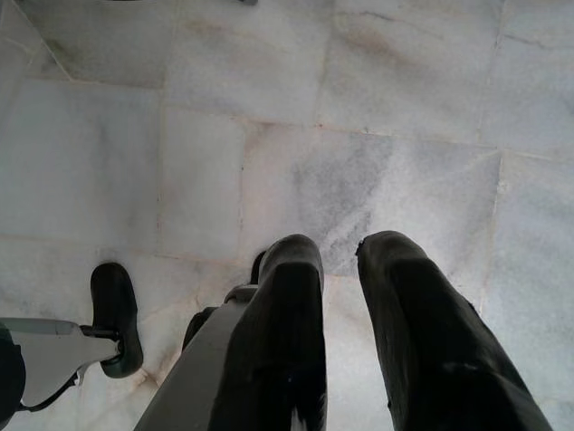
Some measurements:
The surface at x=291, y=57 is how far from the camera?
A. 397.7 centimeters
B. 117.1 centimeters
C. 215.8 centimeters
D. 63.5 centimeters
D.
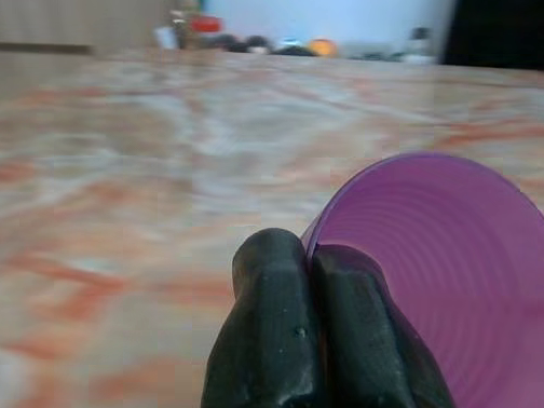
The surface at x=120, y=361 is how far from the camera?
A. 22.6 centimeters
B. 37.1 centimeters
A.
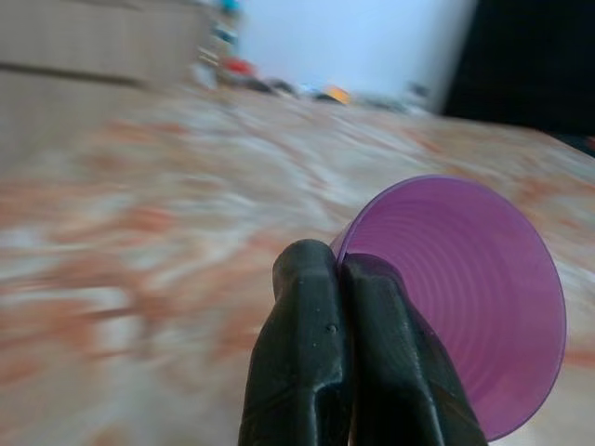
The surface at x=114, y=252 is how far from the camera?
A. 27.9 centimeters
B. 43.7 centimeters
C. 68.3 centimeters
A.
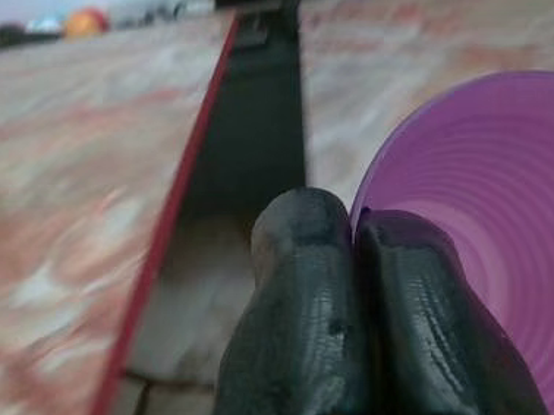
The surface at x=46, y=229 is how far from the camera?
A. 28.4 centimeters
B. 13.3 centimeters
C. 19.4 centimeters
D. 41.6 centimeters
D.
